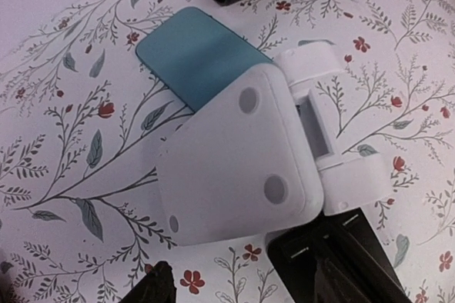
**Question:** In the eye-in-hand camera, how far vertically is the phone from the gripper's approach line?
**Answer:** 67 millimeters up

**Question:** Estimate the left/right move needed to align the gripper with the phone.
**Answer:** 42 millimeters to the left

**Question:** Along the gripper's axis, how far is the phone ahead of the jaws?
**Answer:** 151 millimeters

